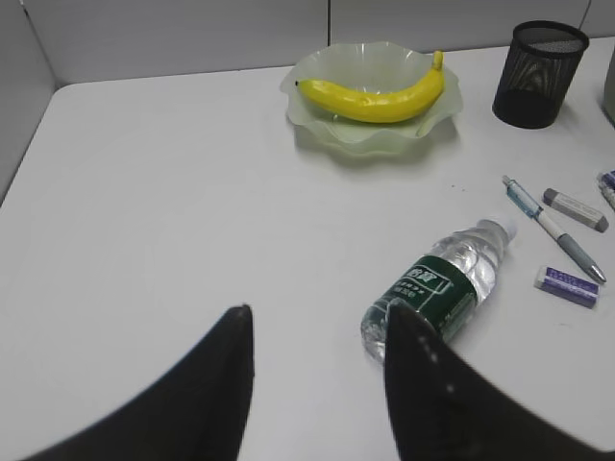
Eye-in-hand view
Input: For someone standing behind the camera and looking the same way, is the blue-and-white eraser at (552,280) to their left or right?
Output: right
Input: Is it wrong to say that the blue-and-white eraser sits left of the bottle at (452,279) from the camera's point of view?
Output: yes
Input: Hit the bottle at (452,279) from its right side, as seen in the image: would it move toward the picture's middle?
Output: yes
